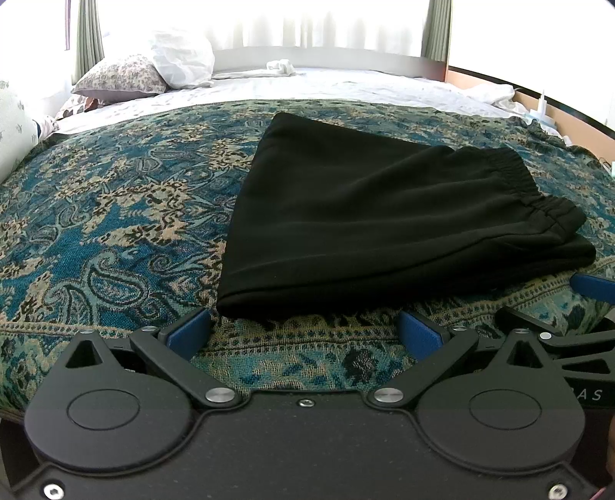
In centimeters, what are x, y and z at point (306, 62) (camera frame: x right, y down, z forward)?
(0.6, -109.2, 150.2)

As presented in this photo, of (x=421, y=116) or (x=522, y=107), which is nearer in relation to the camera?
(x=421, y=116)

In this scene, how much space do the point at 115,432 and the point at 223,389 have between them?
0.03 meters

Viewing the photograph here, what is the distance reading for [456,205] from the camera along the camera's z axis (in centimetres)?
22.8

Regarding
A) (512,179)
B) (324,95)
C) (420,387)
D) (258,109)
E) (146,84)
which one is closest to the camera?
(420,387)

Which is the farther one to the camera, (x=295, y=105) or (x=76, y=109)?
(x=76, y=109)

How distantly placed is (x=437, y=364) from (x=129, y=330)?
0.15 meters

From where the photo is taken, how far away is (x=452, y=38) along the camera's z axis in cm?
128.7

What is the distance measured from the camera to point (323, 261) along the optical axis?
0.15 meters

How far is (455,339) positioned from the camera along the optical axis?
82mm

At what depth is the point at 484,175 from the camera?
27.0cm

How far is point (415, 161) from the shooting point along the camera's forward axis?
0.892ft

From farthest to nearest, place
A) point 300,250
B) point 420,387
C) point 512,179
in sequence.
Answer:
1. point 512,179
2. point 300,250
3. point 420,387

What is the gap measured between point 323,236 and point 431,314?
84mm

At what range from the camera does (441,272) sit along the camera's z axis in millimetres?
152

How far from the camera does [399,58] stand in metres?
1.53

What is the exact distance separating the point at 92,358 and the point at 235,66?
70.40 inches

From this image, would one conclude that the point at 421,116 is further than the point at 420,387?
Yes

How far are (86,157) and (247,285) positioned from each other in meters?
0.45

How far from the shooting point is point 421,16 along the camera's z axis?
133.9 centimetres

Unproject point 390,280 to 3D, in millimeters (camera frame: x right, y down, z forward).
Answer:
(46, 21, 149)

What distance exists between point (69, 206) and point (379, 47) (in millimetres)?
1883

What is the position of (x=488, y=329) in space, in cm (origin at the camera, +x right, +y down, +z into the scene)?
(11.1, 5.3, 14.3)
